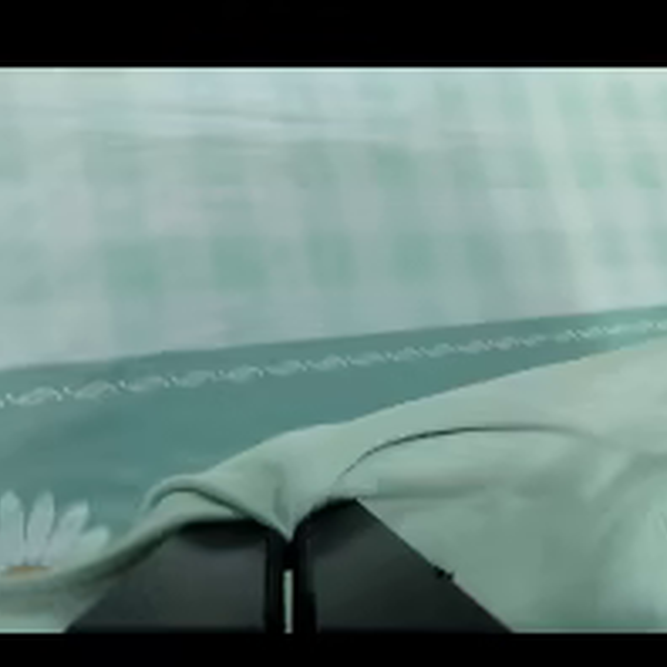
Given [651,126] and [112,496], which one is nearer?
[112,496]

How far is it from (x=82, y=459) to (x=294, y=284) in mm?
199

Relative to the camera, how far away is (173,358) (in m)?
0.526

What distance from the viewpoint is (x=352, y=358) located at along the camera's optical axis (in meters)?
0.597

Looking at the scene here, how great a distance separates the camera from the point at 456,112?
2.351 feet

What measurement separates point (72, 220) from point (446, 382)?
0.303 meters

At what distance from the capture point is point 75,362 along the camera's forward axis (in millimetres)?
493

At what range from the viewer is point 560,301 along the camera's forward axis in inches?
28.42

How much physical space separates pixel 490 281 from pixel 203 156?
26.1 cm

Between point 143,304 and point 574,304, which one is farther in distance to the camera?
point 574,304

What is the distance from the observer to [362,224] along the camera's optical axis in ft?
2.078

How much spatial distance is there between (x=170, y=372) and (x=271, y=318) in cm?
8.7

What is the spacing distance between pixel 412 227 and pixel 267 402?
201mm

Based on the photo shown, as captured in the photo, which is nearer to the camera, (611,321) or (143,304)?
(143,304)

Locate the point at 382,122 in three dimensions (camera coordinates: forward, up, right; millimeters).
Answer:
(671, 172, 40)

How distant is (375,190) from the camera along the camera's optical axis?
0.649 meters

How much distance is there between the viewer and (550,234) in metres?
0.736

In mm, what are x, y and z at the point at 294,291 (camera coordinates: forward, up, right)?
(587, 30, -28)

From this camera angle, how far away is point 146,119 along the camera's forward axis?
0.565 metres

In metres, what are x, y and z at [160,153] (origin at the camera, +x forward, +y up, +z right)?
(0.562, 0.125, -0.120)

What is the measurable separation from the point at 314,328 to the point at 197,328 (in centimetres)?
9.1
